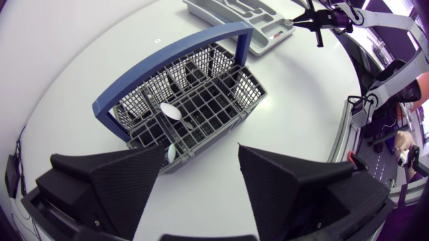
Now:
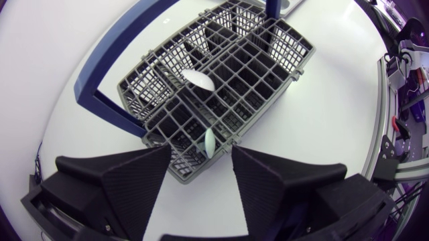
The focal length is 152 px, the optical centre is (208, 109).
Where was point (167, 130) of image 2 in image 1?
[145, 140]
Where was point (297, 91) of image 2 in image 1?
[254, 122]
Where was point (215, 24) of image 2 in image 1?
[193, 64]
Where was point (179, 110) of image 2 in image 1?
[155, 127]
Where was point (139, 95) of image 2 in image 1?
[129, 110]
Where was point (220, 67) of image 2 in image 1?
[188, 101]
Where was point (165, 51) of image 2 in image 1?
[151, 79]
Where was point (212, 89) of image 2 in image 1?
[179, 118]
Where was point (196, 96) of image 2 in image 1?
[168, 119]
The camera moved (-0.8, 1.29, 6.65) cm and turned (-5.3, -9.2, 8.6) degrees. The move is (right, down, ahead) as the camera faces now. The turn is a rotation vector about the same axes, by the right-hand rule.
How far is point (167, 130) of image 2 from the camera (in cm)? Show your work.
Match in image 1: (145, 140)
Lens distortion: too large to triangulate
Estimated depth ≈ 15.0 cm
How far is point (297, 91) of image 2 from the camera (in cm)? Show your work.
Match in image 1: (254, 122)
Lens distortion: too large to triangulate
Estimated depth ≈ 25.1 cm
